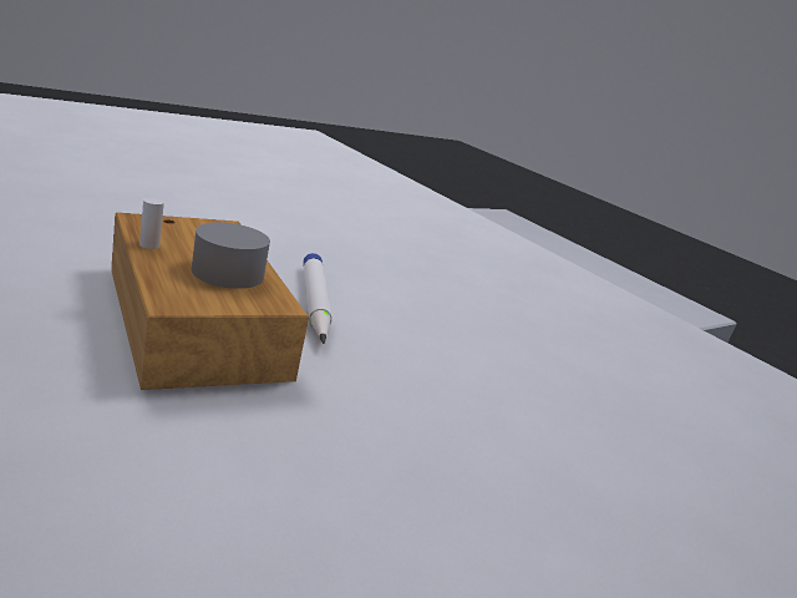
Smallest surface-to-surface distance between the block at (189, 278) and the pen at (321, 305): 1.7 centimetres
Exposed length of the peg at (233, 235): 1.5 centimetres
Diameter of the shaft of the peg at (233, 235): 2.7 centimetres
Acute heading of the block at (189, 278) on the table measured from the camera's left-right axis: 63°
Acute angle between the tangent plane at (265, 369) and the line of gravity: 0°
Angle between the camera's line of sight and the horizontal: 22°
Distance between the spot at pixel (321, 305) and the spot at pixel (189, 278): 6.4 centimetres
